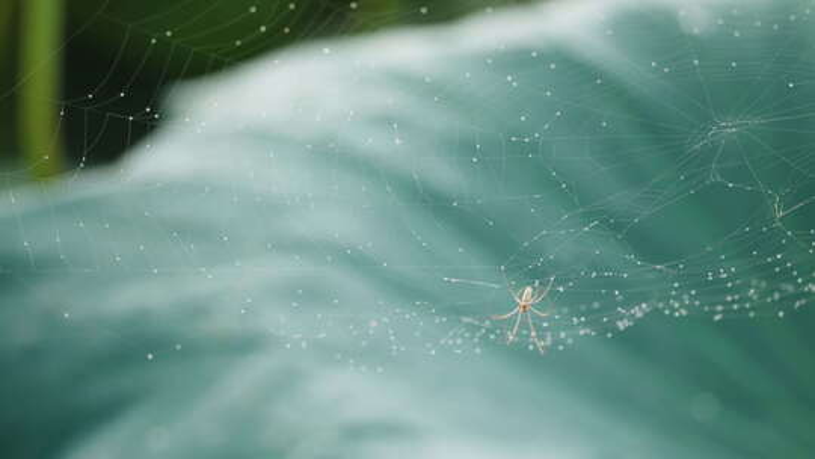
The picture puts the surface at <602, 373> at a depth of 38 cm.
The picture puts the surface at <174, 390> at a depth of 36 cm.
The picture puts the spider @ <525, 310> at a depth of 38 cm.
